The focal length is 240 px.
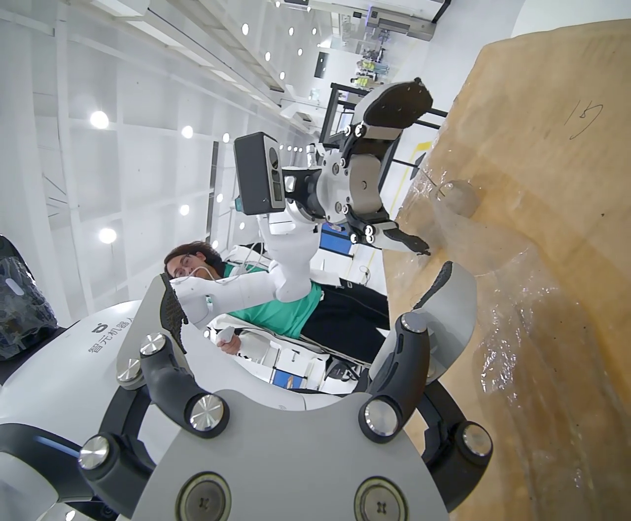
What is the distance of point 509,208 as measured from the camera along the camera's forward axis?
12.8 cm

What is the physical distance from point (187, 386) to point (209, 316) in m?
0.564

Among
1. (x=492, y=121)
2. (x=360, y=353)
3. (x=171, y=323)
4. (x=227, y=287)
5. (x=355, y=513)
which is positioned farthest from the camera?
(x=360, y=353)

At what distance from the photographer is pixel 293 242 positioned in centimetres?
41.6

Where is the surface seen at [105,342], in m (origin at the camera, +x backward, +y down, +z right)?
(-0.324, 0.120, -0.273)

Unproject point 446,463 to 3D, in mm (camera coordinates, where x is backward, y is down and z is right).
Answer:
(-61, 58, 41)

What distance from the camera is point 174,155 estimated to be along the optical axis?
3.911 meters

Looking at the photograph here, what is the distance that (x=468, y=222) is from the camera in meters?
0.163

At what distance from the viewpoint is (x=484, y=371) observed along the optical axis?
116 mm

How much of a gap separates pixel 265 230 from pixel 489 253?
326mm

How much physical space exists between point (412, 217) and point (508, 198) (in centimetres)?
13.9

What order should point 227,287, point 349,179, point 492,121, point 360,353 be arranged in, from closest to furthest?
point 492,121, point 349,179, point 227,287, point 360,353

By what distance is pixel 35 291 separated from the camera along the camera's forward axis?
0.404 meters

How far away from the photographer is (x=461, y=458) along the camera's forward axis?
2.39 inches

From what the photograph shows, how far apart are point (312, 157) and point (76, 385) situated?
40.6 cm

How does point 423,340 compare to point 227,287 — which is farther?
point 227,287

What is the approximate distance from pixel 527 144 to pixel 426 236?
0.111 meters

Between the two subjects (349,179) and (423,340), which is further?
(349,179)

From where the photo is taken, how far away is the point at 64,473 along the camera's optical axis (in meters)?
0.248

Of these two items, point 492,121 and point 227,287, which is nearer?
point 492,121

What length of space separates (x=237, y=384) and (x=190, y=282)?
287 millimetres

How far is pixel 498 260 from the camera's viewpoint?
128 millimetres

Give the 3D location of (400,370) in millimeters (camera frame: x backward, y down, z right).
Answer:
(-68, 33, 29)
